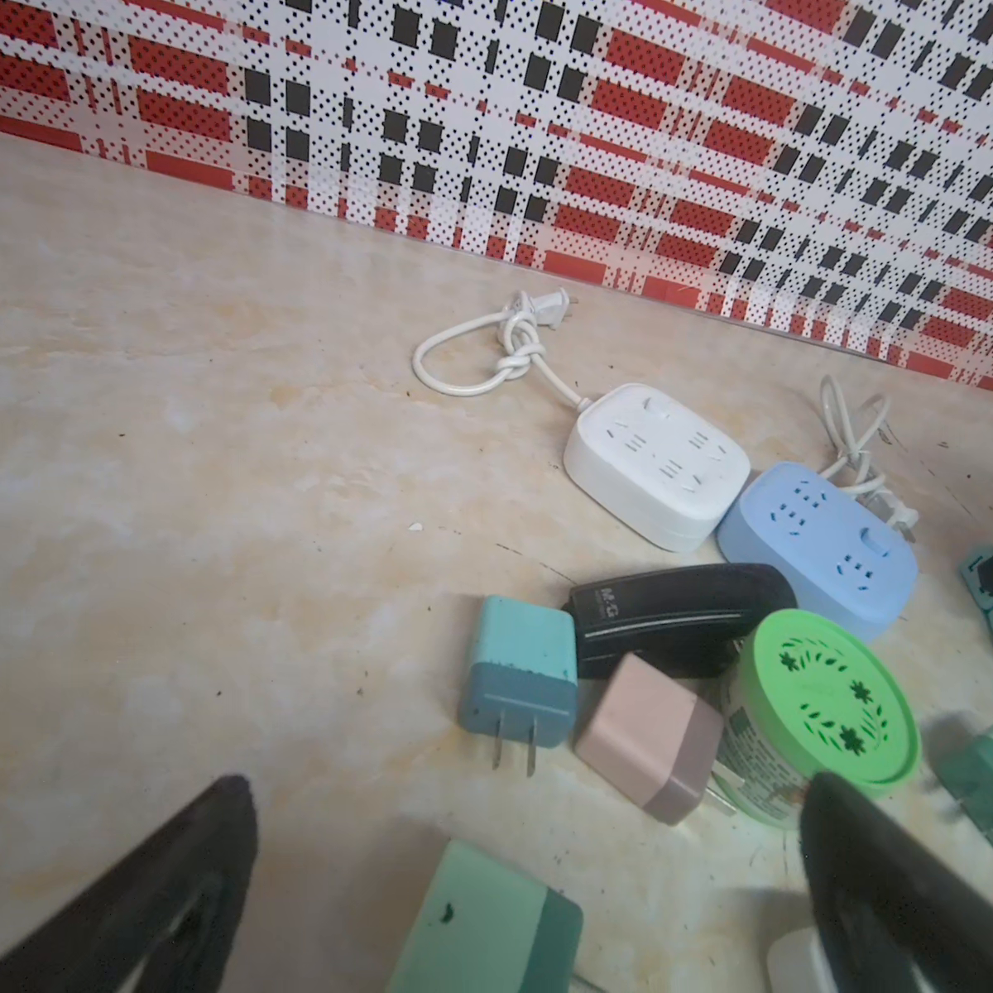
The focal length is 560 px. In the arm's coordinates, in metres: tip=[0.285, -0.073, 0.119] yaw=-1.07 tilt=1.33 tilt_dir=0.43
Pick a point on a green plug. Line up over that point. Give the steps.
Green plug: at (485, 928)
Going straight down, the gripper lands at: (435, 948)
Error right in the picture ≈ 0.014 m
Error up in the picture ≈ 0.004 m
Picture right, in the arm's axes = (cos(yaw), sin(yaw)) = (cos(-1.07), sin(-1.07)) = (0.480, -0.877)
Picture up, in the arm's axes = (-sin(yaw), cos(yaw)) = (0.877, 0.480)
Move = error right * picture right + error up * picture up = 0.014 * (0.480, -0.877) + 0.004 * (0.877, 0.480) = (0.010, -0.010) m
Target = tip + move = (0.285, -0.073) + (0.010, -0.010) = (0.295, -0.083) m
Distance to move = sqrt(0.010^2 + (-0.010)^2) = 0.014 m
Lined up to begin with (within 0.02 m)? 0.014 < 0.02, so yes
